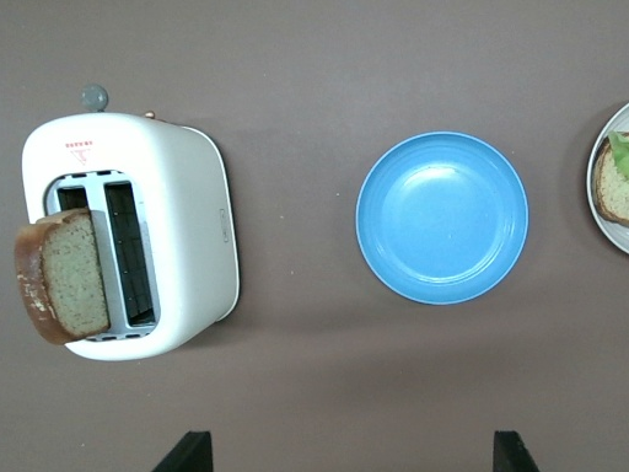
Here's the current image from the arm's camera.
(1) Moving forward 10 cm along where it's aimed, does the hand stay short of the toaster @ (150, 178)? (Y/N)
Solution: Y
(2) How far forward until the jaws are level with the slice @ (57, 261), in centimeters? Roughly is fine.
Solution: Still 21 cm.
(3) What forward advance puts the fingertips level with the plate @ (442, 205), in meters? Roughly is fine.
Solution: The plate @ (442, 205) is 0.41 m ahead.
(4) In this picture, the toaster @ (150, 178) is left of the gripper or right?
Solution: My answer: left.
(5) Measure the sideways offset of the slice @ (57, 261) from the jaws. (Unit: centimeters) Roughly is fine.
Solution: Something like 25 cm to the left.
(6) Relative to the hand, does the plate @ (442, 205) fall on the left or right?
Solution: Looks like right.
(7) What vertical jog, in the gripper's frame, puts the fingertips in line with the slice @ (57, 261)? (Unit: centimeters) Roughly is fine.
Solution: The up/down offset of the slice @ (57, 261) from the tool axis, in the end effector's frame, is 4 cm up.
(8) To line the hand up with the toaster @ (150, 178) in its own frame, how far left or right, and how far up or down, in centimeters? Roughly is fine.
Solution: Go 19 cm to the left and 11 cm up.
